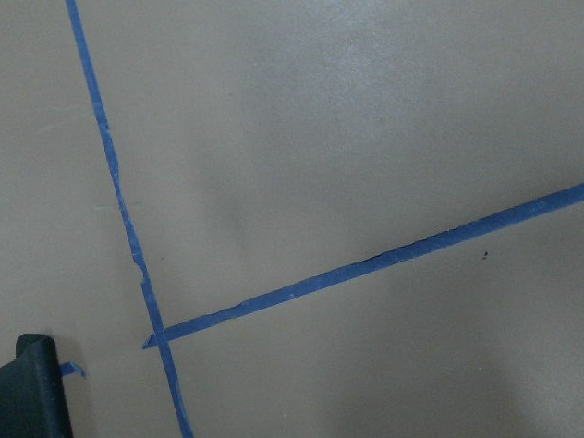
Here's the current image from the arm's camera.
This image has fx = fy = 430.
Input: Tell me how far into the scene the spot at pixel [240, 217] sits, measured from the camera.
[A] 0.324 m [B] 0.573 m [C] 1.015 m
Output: [A]
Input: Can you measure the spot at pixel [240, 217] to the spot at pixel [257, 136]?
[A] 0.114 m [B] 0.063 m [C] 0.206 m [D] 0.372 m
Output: [B]
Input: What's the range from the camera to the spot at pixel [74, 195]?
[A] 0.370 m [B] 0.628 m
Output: [A]
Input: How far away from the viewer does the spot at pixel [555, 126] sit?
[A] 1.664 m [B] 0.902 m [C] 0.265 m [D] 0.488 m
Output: [C]
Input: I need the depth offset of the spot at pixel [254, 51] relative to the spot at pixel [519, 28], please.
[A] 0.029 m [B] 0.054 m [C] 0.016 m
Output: [B]
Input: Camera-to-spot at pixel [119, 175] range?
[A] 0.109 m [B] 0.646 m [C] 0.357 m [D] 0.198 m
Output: [C]
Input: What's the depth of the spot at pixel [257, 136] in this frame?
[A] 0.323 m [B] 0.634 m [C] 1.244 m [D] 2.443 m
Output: [A]
